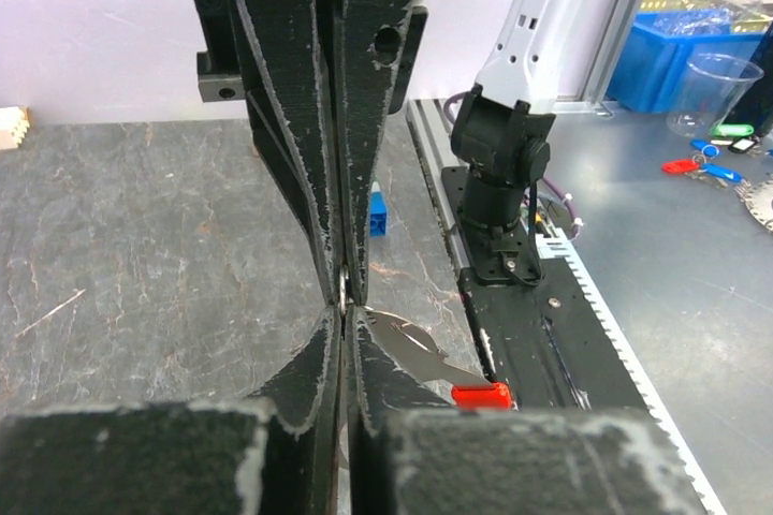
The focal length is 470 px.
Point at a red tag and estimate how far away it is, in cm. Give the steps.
Location: (675, 166)
Opposite edges: (661, 168), (699, 164)
Apparent span = √((699 - 661)² + (168 - 164)²) = 38 px
Actual span ≈ 5.2 cm
Depth = focal length × actual span / apparent span = 470 × 5.2 / 38 = 64.3 cm
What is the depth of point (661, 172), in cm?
60.3
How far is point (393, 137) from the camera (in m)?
0.667
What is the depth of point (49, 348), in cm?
40.4
